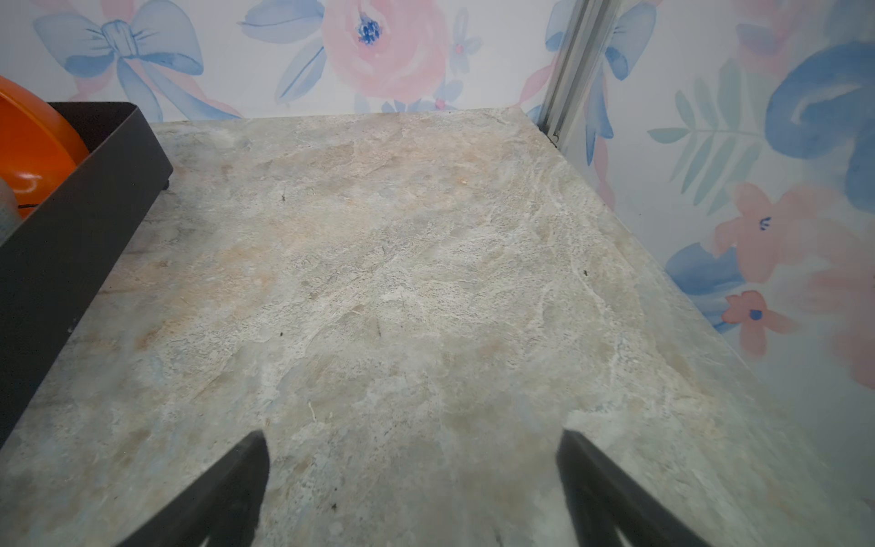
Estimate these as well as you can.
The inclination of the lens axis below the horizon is 49°.
